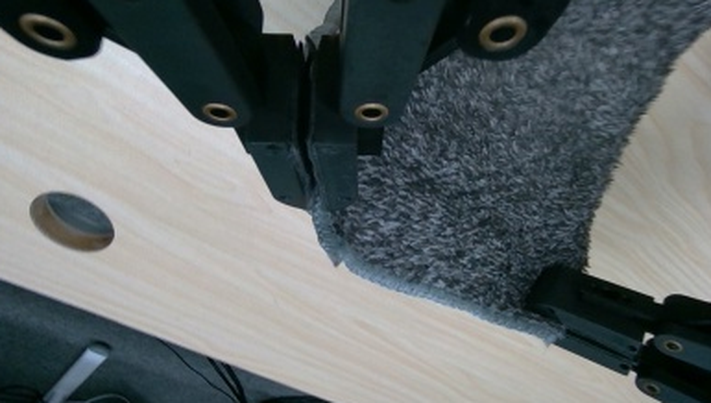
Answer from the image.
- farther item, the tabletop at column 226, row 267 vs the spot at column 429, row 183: the tabletop at column 226, row 267
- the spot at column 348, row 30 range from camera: 53 millimetres
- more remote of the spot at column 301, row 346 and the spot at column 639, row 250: the spot at column 301, row 346
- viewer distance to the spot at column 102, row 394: 1540 millimetres
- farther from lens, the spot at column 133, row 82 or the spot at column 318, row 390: the spot at column 318, row 390
